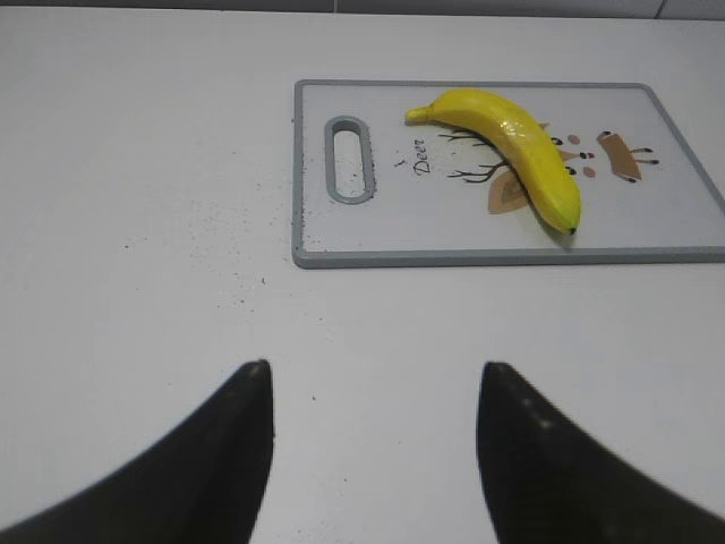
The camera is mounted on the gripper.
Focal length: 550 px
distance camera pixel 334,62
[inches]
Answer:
22.8 in
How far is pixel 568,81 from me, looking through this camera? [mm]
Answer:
570 mm
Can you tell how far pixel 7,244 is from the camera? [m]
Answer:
0.414 m
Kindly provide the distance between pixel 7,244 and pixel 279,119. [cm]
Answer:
24.2 cm
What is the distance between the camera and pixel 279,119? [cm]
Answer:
51.7 cm
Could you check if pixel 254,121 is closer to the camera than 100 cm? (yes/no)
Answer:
yes
